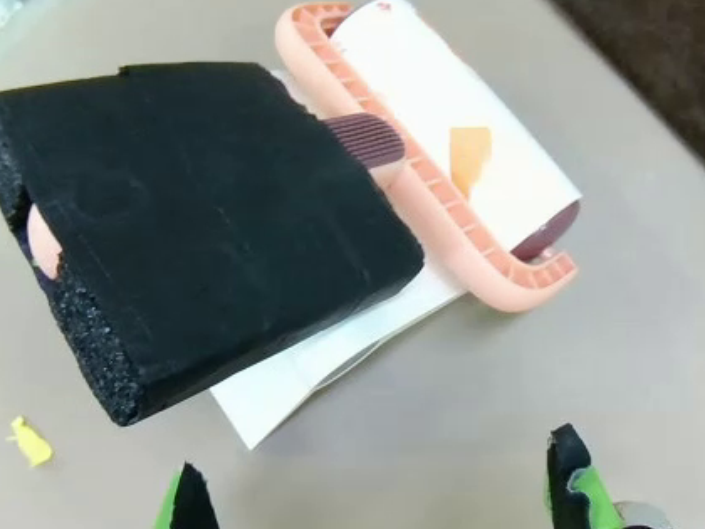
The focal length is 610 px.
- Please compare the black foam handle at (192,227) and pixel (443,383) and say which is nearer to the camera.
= black foam handle at (192,227)
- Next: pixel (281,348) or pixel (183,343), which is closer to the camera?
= pixel (183,343)
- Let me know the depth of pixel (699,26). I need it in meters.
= 0.237
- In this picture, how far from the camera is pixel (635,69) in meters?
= 0.241
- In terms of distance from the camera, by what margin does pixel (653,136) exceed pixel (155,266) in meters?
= 0.133
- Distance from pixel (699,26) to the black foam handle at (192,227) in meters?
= 0.250
